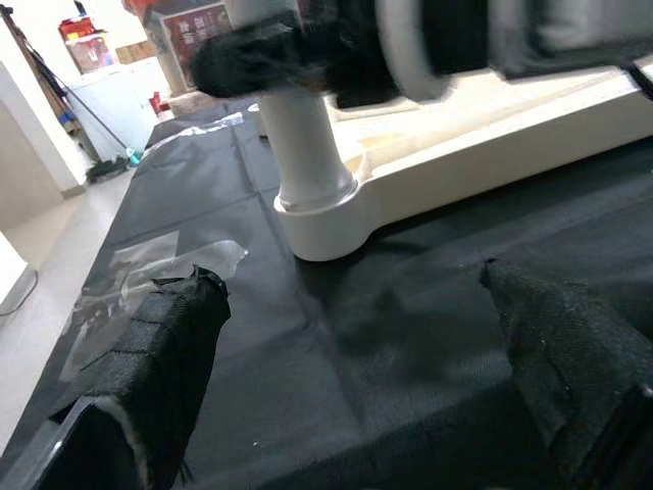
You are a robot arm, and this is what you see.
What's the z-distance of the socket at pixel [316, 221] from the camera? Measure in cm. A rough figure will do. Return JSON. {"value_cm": 26}
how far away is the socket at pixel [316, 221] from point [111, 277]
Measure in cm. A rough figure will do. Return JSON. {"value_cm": 19}
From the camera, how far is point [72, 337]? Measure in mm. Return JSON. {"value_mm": 274}
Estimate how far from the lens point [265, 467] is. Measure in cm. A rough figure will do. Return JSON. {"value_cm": 17}
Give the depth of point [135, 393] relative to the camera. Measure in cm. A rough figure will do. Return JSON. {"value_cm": 6}
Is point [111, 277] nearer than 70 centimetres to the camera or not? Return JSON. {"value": true}
